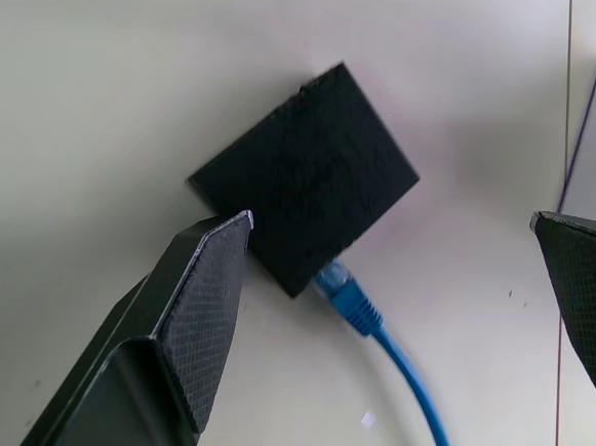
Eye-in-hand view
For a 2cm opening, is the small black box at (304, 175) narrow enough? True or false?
False.
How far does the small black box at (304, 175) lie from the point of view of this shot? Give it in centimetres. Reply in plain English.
Looks like 10.7cm.
